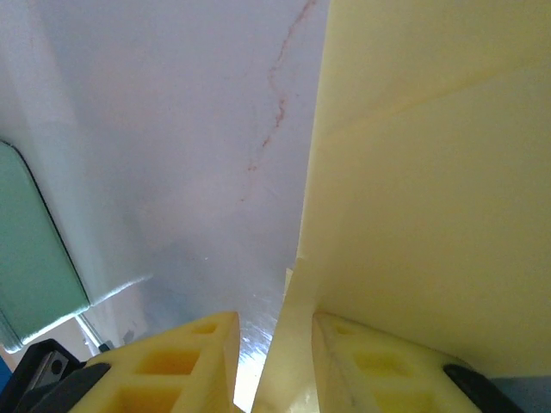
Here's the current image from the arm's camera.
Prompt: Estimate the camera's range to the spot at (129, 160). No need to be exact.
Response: ~0.15 m

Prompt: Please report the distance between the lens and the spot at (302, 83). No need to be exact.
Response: ~0.07 m

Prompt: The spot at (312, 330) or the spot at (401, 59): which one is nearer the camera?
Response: The spot at (401, 59)

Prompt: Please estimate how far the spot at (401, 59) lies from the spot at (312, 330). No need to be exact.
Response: ~0.07 m

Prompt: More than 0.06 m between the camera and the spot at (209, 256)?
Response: Yes

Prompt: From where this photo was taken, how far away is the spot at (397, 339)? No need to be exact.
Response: ~0.07 m

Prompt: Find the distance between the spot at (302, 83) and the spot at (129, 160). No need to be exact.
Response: ~0.11 m

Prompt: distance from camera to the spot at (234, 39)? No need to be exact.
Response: ~0.08 m

